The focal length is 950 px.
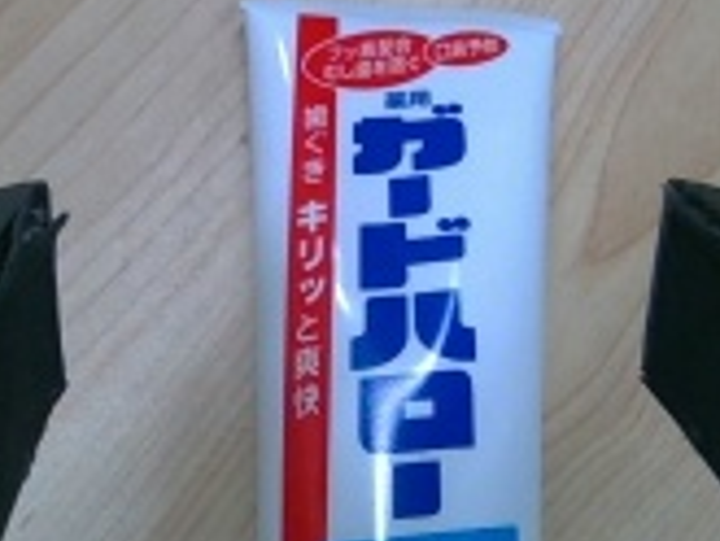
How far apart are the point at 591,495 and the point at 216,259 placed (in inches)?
3.12

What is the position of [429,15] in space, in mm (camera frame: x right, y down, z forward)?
(13, -49, 181)

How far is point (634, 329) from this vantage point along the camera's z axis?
18.3 centimetres

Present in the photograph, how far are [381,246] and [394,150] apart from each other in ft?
0.059

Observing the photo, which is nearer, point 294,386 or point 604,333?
point 294,386

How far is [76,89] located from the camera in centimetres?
18.0

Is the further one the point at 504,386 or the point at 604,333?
the point at 604,333

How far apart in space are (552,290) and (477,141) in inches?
1.30

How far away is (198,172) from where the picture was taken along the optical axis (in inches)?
7.07

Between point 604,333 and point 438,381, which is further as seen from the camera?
point 604,333

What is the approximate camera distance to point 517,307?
0.164 metres

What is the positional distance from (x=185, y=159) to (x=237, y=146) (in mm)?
10

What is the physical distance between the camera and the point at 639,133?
0.625ft

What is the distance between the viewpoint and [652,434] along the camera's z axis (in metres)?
0.180

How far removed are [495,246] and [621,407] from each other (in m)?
0.041

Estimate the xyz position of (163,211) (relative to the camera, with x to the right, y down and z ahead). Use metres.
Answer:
(-0.038, -0.011, 0.177)

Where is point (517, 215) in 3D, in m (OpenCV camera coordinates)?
(0.026, -0.010, 0.167)

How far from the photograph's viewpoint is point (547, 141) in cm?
17.7

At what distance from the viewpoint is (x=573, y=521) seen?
17.5 centimetres

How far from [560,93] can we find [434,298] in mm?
57

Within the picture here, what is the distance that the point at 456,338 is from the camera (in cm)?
16.0
